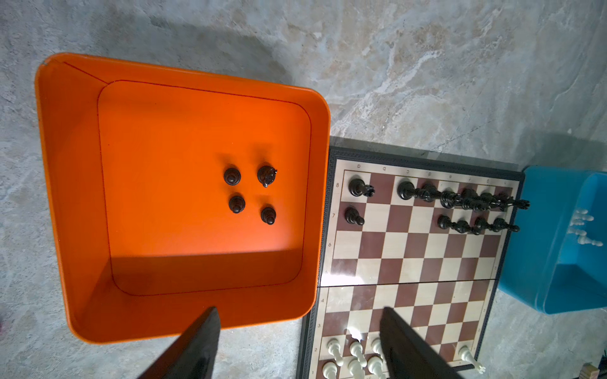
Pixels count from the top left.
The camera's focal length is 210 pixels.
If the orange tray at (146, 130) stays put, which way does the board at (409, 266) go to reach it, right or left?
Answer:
Left.
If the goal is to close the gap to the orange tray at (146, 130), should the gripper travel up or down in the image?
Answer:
Up.
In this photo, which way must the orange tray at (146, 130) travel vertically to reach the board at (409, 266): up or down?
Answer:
Down.
